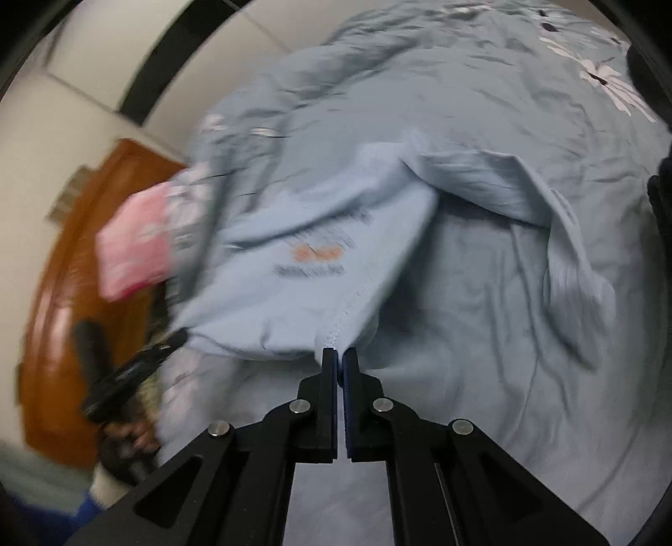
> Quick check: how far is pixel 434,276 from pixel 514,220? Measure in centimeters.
Around 10.4 cm
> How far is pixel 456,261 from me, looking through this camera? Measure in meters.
Around 0.235 m
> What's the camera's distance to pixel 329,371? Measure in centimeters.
Around 10.2 cm
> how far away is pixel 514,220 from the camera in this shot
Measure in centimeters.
Around 20.7 cm
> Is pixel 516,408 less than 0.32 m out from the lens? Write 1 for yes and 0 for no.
1
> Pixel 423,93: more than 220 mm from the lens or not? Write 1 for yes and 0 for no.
1
